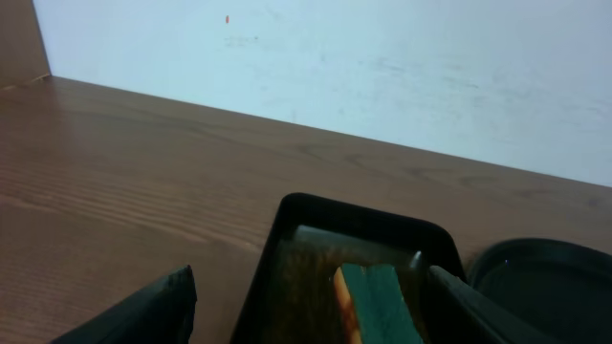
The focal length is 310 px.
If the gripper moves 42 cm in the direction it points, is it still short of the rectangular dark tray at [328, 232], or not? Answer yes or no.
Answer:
No
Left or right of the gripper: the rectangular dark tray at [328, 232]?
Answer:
Right!
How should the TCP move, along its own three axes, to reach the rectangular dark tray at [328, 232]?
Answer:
Right 2.3 cm, down 14.3 cm, forward 21.4 cm
